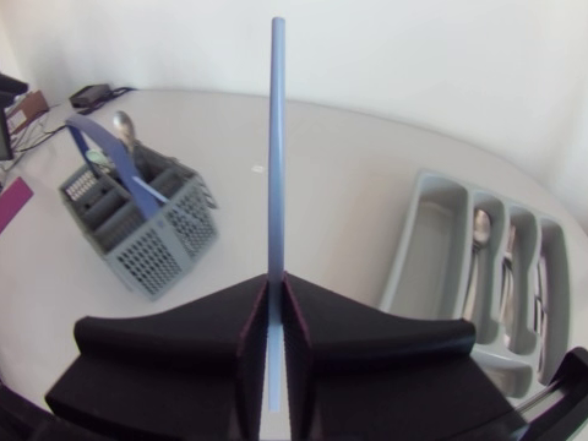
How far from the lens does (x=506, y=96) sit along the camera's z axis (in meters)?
0.41

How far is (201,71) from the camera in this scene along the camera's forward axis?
0.71 meters

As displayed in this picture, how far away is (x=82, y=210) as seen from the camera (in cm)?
32.4

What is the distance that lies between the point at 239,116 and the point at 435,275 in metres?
0.53

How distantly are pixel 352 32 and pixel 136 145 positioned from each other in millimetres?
475

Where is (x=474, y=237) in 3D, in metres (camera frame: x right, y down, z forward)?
(0.262, 0.027, 0.343)

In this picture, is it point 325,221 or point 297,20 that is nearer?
point 325,221

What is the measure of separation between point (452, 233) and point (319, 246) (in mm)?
201

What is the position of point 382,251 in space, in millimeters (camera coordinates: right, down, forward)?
(121, 43, 365)

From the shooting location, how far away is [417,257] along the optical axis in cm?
35.2

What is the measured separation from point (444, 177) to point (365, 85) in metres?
0.32

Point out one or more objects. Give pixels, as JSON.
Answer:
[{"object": "blue stick", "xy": [277, 147]}]

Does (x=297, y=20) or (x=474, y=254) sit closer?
(x=474, y=254)

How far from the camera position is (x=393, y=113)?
0.58m

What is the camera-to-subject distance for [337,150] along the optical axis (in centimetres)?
51.2

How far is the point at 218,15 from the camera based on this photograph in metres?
0.55

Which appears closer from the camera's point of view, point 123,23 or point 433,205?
point 433,205

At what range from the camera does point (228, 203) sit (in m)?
0.44
